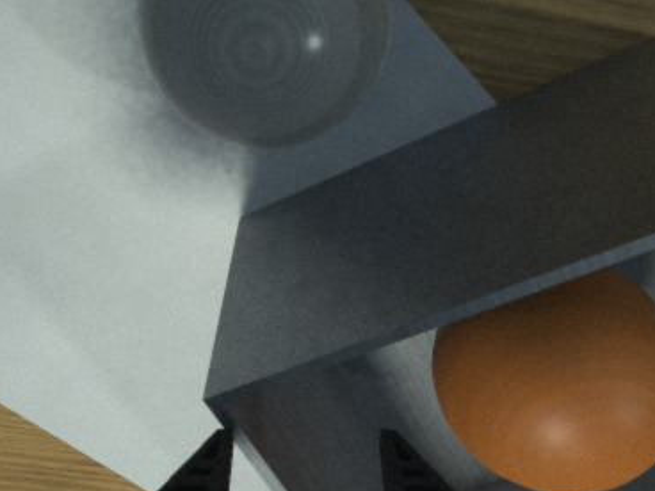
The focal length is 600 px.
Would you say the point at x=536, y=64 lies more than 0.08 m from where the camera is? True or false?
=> true
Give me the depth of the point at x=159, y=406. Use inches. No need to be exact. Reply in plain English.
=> The range from the camera to the point at x=159, y=406 is 9 in.
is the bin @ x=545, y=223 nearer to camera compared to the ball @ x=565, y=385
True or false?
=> true
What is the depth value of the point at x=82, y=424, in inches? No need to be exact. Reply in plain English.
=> The point at x=82, y=424 is at a depth of 9 in.
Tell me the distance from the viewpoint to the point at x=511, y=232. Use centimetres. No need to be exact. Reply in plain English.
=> The point at x=511, y=232 sits 12 cm from the camera.
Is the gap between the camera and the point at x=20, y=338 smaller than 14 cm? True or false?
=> false
